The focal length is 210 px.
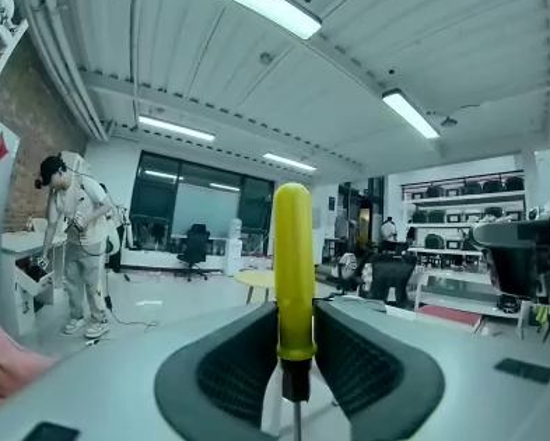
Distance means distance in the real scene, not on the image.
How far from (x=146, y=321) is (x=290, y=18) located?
3.21 m

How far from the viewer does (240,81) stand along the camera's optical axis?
232.8 cm

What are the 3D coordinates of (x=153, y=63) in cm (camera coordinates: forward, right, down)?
(199.9, -153.6, -185.8)

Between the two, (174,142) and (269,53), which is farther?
(174,142)

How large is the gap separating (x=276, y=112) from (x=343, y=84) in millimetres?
1192

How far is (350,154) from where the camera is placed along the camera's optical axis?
4292mm

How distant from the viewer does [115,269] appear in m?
3.41

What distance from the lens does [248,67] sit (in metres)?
2.06

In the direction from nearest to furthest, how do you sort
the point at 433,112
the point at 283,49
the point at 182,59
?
the point at 283,49
the point at 182,59
the point at 433,112

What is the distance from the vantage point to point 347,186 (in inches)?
246.65

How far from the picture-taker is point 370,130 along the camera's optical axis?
313.2 centimetres

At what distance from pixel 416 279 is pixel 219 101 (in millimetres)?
4171

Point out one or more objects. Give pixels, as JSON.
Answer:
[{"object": "yellow handle", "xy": [291, 265]}, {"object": "distance", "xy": [79, 244]}]

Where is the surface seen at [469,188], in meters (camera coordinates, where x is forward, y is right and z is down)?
(2.573, 3.114, -0.448)

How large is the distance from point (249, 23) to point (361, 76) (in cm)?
123.2

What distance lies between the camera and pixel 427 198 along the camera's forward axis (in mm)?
3174

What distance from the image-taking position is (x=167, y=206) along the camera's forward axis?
4623 millimetres

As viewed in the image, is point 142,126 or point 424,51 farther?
point 142,126
